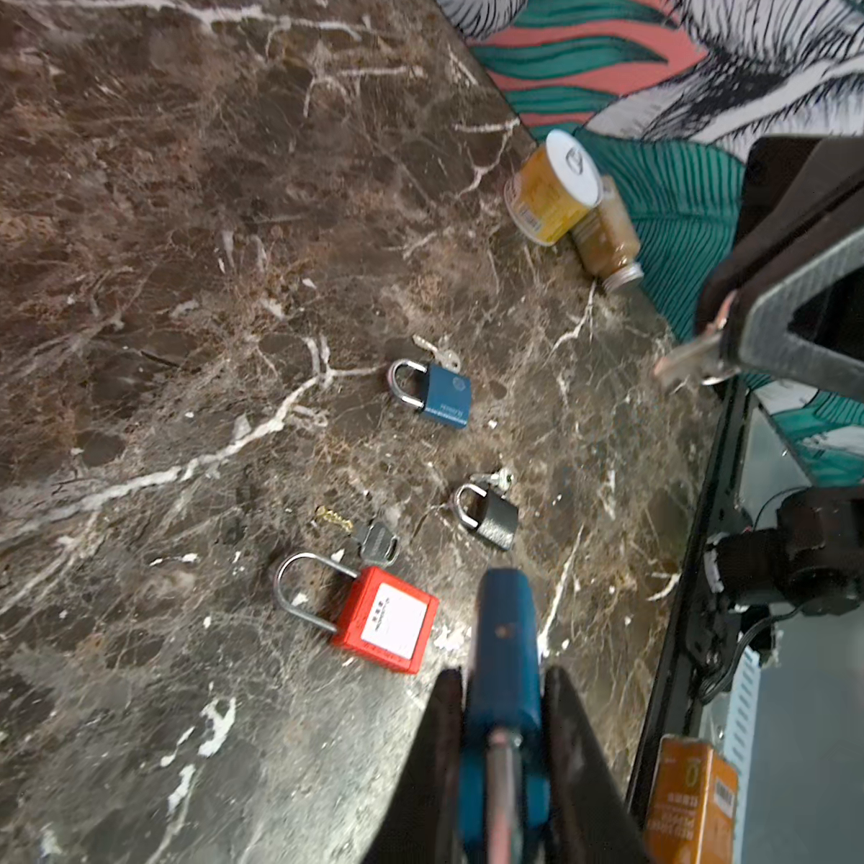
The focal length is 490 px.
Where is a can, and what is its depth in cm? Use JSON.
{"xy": [552, 190], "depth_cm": 44.3}
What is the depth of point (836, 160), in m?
0.131
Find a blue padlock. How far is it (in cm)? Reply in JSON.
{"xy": [447, 394], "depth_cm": 33.7}
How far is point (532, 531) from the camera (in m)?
0.362
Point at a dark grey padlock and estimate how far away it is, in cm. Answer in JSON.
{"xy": [495, 526], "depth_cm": 32.8}
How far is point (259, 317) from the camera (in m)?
0.287
